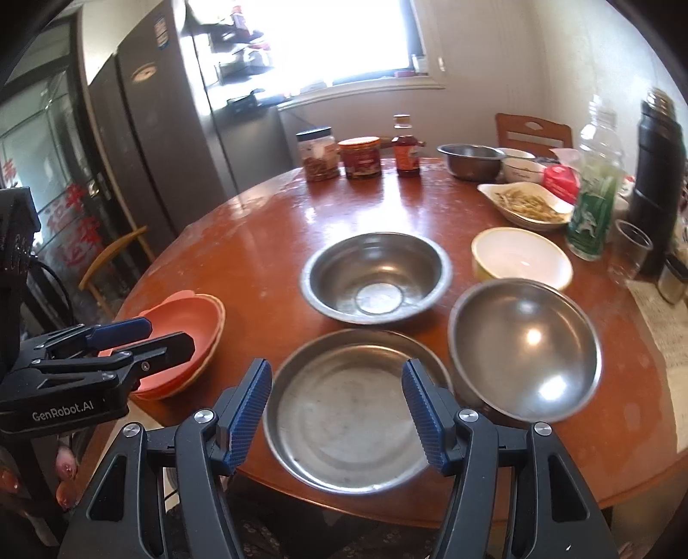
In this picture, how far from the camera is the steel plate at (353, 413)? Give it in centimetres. about 18.9cm
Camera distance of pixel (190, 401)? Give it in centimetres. about 21.9cm
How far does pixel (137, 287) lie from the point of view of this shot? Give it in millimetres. about 429mm
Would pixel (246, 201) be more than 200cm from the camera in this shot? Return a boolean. false
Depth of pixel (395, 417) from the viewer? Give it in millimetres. about 179mm
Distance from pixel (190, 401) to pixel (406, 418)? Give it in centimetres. about 20.3cm
